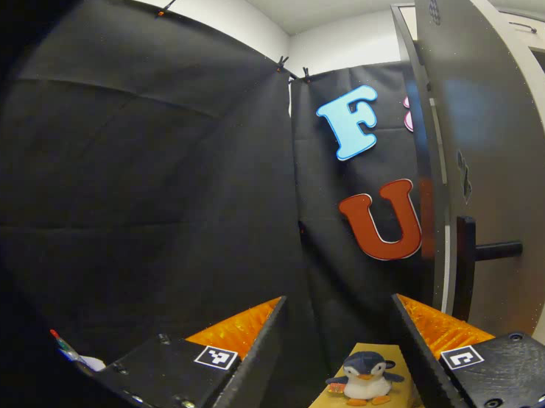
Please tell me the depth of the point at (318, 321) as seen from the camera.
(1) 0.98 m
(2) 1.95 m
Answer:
(1) 0.98 m
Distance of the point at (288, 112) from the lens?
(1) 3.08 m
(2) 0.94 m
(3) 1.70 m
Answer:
(2) 0.94 m
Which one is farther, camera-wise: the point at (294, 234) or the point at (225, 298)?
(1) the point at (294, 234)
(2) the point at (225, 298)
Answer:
(1) the point at (294, 234)
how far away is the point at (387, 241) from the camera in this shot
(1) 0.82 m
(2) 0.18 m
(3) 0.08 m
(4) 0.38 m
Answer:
(1) 0.82 m
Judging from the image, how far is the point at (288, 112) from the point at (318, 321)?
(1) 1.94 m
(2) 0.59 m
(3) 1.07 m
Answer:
(3) 1.07 m
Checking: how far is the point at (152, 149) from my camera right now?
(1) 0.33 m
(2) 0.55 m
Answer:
(2) 0.55 m
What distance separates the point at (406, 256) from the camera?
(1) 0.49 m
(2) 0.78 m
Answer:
(2) 0.78 m
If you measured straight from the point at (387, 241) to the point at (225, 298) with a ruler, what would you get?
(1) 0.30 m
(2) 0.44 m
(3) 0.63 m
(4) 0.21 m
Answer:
(3) 0.63 m
